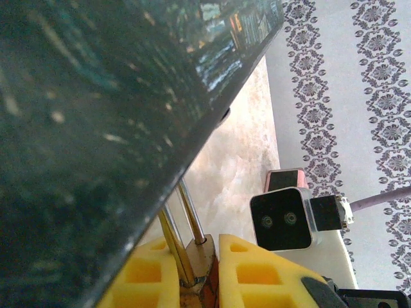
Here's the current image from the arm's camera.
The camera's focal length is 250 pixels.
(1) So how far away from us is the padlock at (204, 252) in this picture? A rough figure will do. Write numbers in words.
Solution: Nine centimetres
